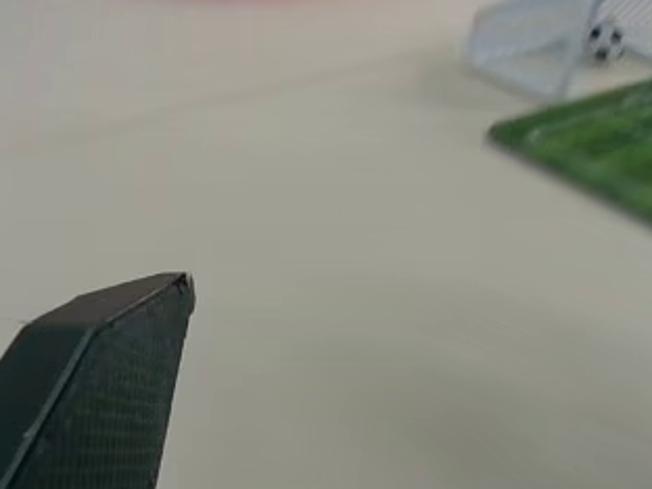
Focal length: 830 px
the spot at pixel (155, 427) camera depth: 4 in.
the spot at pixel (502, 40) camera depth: 15 in.
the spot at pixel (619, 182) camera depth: 12 in.
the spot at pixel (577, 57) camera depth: 14 in.
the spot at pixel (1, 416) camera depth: 3 in.
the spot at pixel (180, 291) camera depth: 4 in.
